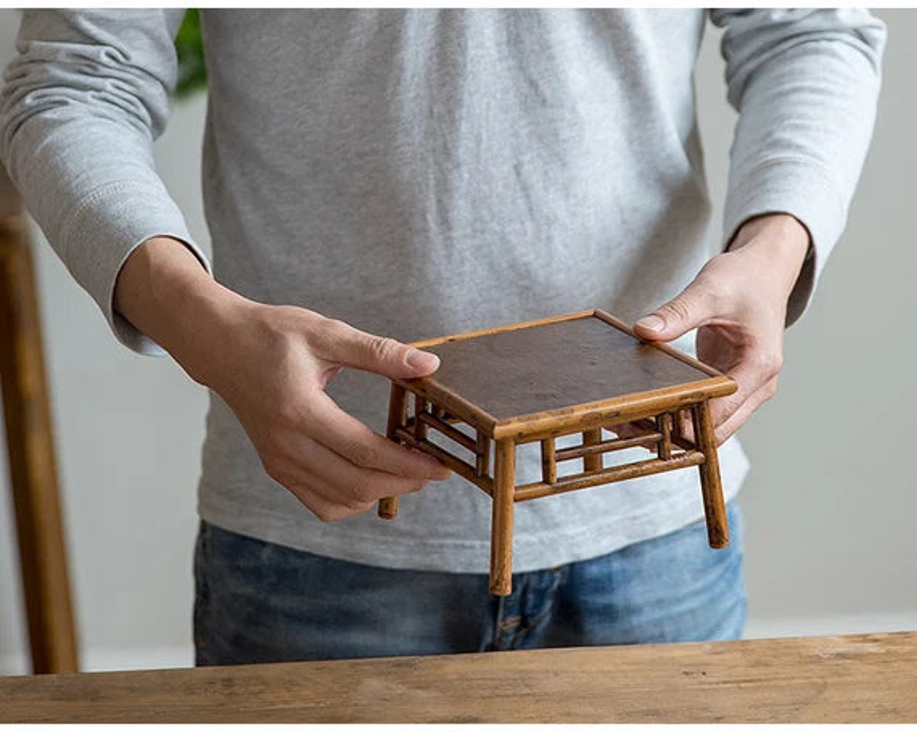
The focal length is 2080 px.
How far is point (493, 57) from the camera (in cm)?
131.0
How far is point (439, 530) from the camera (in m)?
1.338
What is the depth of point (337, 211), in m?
1.333
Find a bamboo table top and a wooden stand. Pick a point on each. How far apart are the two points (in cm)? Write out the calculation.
Bamboo table top: at (560, 372), depth: about 111.7 cm
Wooden stand: at (560, 404), depth: about 107.7 cm
Gap in the image plane: about 1.7 cm
Depth gap = 111.7 - 107.7 = 4.0 cm
Straight-line distance = sqrt(gap in the image plane^2 + depth gap^2) = sqrt(1.7^2 + 4.0^2) = 4.3 cm
